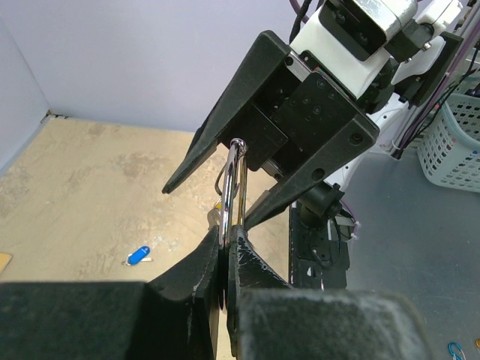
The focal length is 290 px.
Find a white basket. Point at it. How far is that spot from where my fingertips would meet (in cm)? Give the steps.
Where the fingertips would meet: at (227, 231), depth: about 14.8 cm
White basket: at (448, 148), depth: about 67.9 cm
Forward = object depth - fingertip depth = 67.9 - 14.8 = 53.1 cm
Right of the fingertips: about 49.1 cm
Down from the fingertips: about -10.6 cm
Straight-line distance = sqrt(forward^2 + right^2 + down^2) = sqrt(53.1^2 + 49.1^2 + (-10.6)^2) = 73.1 cm
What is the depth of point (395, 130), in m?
0.79
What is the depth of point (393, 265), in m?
0.62
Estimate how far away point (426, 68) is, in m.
0.45
